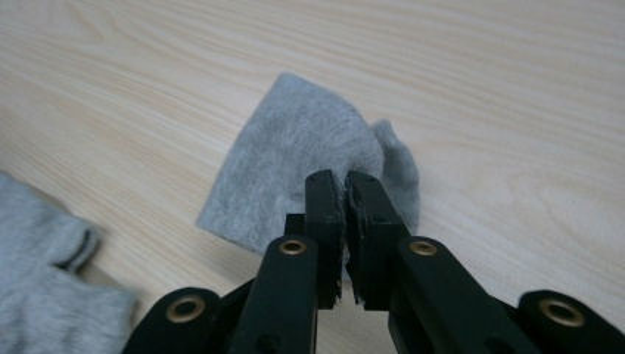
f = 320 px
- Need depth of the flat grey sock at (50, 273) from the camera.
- About 14.8 centimeters.
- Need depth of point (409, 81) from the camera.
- About 18.6 centimeters.
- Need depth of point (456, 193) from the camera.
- About 15.1 centimeters.
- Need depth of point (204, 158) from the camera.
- About 17.3 centimeters.
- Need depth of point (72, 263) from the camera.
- About 14.7 centimeters.
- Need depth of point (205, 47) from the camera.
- About 21.6 centimeters.
